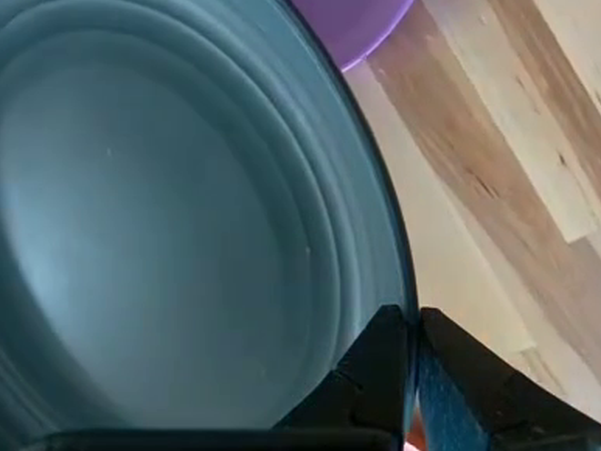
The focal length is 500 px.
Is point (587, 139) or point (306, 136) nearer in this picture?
point (306, 136)

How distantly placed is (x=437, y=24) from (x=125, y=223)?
0.188m

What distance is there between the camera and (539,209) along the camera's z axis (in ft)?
0.824

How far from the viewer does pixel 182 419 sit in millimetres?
159

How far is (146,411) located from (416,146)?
193 mm

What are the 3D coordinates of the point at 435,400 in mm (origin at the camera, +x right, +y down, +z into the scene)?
(22, 29, 80)

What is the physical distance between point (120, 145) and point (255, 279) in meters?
0.053

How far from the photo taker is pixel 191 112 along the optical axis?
13.4 centimetres

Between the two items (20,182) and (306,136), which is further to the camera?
(20,182)

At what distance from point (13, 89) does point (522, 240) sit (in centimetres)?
23.3

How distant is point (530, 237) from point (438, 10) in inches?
5.04

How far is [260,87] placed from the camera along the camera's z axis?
0.117 m

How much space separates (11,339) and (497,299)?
9.16 inches

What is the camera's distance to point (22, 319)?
18.0 cm

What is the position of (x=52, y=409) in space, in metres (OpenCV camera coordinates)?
(-0.082, 0.062, 0.177)

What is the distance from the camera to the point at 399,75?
0.901 feet

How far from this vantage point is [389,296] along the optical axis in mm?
107

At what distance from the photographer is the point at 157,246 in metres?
0.151

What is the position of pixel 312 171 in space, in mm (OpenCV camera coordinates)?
(3, -12, 117)

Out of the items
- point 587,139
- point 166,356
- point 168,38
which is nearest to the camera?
point 168,38

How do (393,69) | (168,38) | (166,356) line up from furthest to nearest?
(393,69) > (166,356) > (168,38)

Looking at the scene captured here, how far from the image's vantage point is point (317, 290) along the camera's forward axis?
0.127 metres

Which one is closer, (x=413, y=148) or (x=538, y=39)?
(x=538, y=39)
